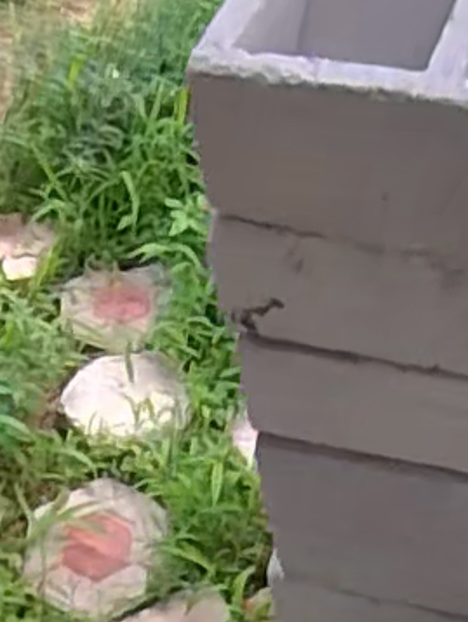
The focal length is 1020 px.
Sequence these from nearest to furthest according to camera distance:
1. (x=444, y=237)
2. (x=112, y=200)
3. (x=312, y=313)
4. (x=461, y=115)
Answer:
(x=461, y=115) → (x=444, y=237) → (x=312, y=313) → (x=112, y=200)

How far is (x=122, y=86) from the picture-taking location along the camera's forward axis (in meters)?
1.626

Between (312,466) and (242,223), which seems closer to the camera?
(242,223)

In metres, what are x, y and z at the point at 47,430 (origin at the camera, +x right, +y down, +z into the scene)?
(-0.261, 0.167, 1.431)

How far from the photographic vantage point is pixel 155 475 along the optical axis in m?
1.356

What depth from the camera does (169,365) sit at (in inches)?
59.52

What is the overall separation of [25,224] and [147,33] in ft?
1.322

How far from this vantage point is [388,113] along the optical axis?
0.460m

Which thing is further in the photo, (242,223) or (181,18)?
(181,18)

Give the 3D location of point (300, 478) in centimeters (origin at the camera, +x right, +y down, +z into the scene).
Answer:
(4.6, 11.7, 70.7)

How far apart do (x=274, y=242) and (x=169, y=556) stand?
32.13 inches

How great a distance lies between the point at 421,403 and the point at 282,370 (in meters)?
0.087

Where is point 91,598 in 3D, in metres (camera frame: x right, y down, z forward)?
(-0.180, 0.364, 1.283)

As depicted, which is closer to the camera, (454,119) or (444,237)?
(454,119)

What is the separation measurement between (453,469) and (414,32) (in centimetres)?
26.8

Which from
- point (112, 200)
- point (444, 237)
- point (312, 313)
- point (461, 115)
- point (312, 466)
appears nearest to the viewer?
point (461, 115)

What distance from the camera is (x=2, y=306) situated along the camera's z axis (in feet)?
5.107

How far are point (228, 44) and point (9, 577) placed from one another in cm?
97.3

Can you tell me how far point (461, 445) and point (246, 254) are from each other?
184 millimetres

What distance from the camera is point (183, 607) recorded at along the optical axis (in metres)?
1.279

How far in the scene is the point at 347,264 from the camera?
0.544 metres

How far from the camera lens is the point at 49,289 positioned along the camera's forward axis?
5.453 ft

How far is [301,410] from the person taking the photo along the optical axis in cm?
64.9
